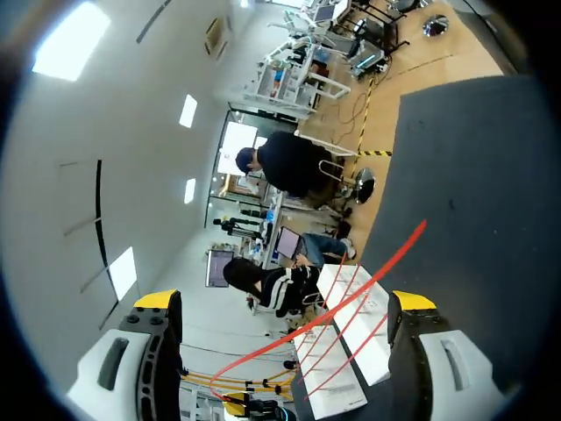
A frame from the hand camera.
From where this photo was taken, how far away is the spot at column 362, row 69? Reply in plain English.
Approximately 1.67 m.
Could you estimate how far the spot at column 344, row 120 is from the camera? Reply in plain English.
Around 2.30 m.
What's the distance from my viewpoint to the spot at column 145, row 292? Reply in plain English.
The camera is 2.38 m from the spot at column 145, row 292.
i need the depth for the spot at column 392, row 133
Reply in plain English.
About 1.34 m from the camera.
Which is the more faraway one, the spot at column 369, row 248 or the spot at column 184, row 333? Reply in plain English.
I think the spot at column 184, row 333.
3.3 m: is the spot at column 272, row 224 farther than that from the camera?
No
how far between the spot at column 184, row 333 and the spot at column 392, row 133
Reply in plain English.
About 3.62 m.
